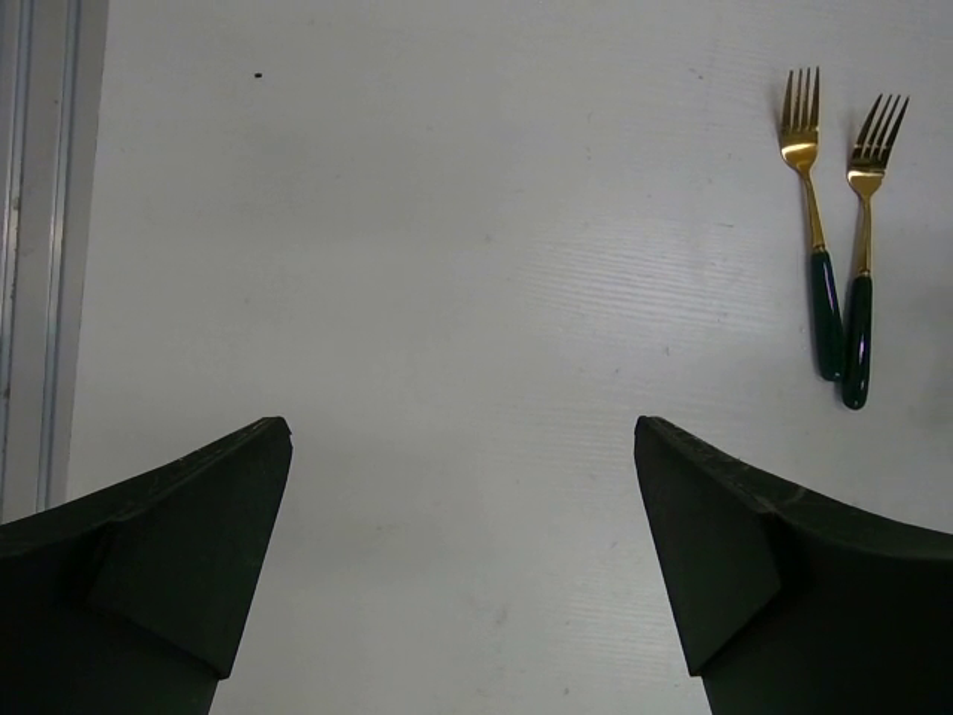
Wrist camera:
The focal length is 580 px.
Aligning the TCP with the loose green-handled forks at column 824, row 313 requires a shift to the right.
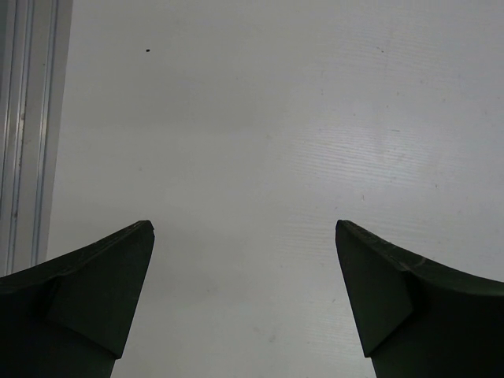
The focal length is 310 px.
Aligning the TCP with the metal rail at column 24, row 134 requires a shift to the left.
